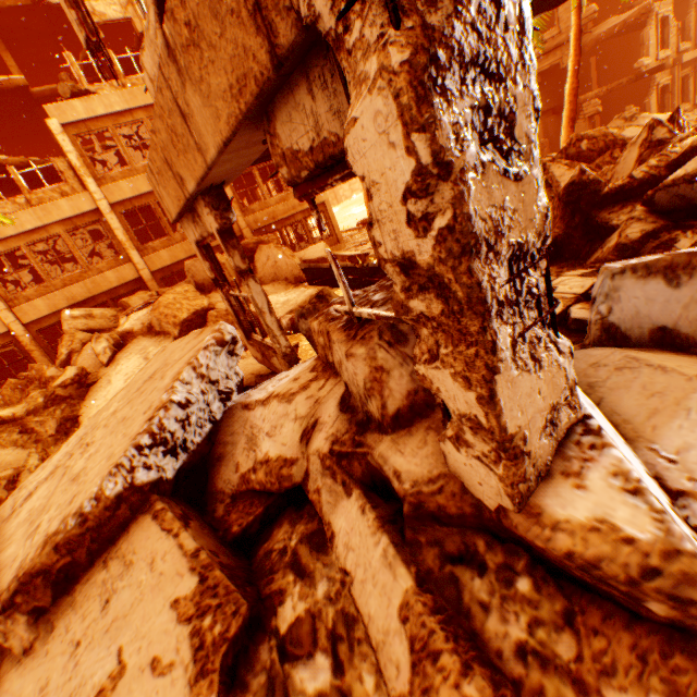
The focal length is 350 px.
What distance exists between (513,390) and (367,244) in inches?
722

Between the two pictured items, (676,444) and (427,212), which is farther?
(676,444)

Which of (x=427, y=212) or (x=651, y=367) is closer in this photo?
(x=427, y=212)

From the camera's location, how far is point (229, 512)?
2887 mm

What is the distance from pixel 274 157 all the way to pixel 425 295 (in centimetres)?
128

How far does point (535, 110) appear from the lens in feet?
3.59

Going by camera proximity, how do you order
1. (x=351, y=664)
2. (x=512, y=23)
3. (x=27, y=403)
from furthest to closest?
(x=27, y=403), (x=351, y=664), (x=512, y=23)

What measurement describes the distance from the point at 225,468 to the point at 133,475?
0.74 m

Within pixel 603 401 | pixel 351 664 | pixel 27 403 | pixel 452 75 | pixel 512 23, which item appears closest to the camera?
pixel 452 75

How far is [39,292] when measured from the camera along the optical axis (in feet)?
45.4

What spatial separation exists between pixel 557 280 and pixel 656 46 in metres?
23.9

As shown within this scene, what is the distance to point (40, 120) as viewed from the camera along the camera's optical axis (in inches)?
755

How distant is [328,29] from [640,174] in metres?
5.57

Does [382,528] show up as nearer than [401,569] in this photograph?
No

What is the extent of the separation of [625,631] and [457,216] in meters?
1.65

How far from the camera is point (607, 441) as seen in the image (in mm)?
1481

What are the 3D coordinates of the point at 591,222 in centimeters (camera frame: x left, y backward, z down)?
(-342, -490, -177)

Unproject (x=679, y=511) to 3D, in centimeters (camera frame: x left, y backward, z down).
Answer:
(-143, -150, 70)

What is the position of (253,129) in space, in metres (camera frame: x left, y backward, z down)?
(0.54, -1.98, -1.25)

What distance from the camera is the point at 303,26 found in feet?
3.43

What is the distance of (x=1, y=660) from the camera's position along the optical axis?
2297mm

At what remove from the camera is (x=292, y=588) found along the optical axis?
6.85ft

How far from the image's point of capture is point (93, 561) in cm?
251
